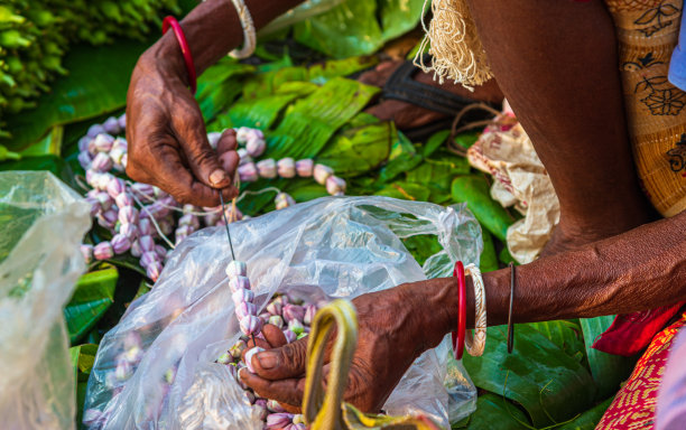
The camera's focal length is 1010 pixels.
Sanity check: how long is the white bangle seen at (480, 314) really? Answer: Best guess, 60 mm.
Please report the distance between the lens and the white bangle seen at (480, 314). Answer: Roughly 655 mm.
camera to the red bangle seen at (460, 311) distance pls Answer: Estimated at 647 mm.
